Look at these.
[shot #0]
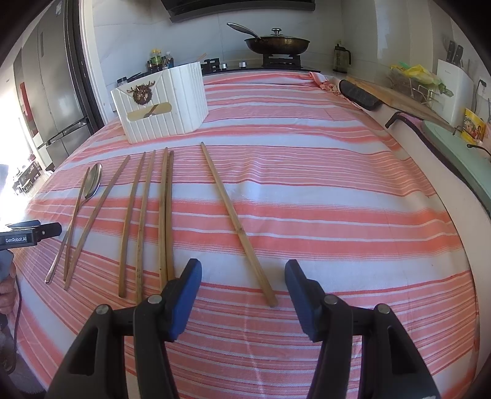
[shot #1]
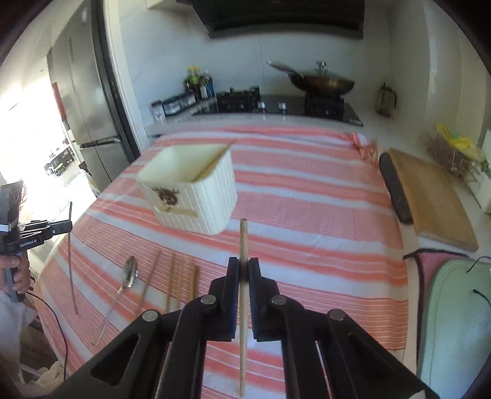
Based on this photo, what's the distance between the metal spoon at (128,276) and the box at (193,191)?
About 0.20 m.

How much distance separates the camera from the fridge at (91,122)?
Approximately 0.84 m.

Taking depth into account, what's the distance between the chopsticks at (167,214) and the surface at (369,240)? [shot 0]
~0.18 m

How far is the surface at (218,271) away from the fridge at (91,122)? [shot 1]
I get 1.28 m.

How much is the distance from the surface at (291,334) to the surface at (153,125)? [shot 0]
It comes to 0.36 m.

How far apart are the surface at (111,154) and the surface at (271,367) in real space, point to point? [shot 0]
Approximately 0.41 m.

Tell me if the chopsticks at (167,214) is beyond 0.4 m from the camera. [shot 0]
No

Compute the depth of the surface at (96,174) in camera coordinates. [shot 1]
The surface at (96,174) sits about 1.28 m away.

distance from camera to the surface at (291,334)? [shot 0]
0.09 m from the camera.

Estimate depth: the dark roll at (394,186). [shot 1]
0.33 m, roughly.

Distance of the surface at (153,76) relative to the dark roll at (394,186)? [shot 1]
I get 1.15 m.

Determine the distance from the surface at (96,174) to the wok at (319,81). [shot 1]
Best guess: 1.76 m.

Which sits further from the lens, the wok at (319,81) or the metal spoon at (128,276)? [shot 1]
The wok.

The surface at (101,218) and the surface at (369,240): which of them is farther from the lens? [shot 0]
That's the surface at (101,218).

